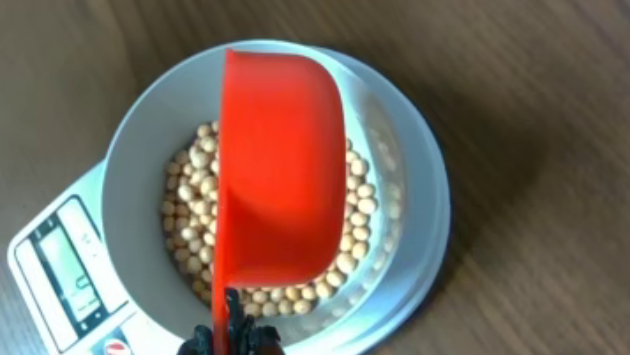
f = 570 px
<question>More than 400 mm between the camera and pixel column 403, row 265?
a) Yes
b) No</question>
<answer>b</answer>
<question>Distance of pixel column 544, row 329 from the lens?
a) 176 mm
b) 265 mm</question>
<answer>b</answer>
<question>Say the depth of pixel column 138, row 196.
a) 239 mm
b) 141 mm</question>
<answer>a</answer>
